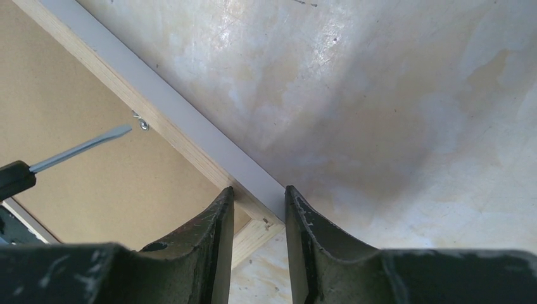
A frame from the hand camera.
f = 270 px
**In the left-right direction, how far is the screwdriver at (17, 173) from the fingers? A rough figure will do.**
I'd say 0.10 meters left.

